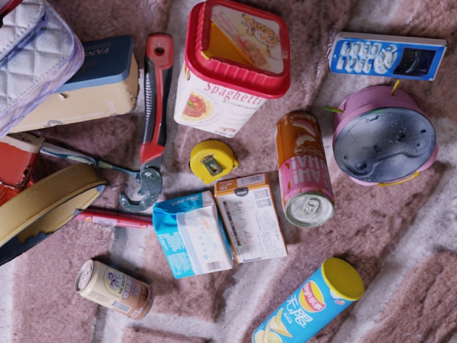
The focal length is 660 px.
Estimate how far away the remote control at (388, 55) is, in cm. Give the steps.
Edges: (330, 52), (441, 60)
True span across the line of sight ~ 12.6 cm
Span in the image = sqrt((441 - 330)**2 + (60 - 52)**2) = 111 px
Depth = focal length * true span / span in the image = 660 * 12.6 / 111 = 74.9 cm
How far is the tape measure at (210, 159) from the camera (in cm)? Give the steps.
Edges: (191, 171), (231, 148)
True span across the line of sight ~ 6.0 cm
Span in the image = sqrt((231 - 191)**2 + (171 - 148)**2) = 46 px
Depth = focal length * true span / span in the image = 660 * 6.0 / 46 = 86.1 cm
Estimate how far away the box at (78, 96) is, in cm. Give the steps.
Edges: (10, 129), (135, 107)
True span across the line of sight ~ 14.7 cm
Span in the image = sqrt((135 - 10)**2 + (129 - 107)**2) = 127 px
Depth = focal length * true span / span in the image = 660 * 14.7 / 127 = 76.4 cm
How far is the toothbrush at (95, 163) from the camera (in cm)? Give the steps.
Edges: (40, 147), (139, 177)
True span across the line of sight ~ 13.8 cm
Span in the image = sqrt((139 - 40)**2 + (177 - 147)**2) = 103 px
Depth = focal length * true span / span in the image = 660 * 13.8 / 103 = 88.4 cm
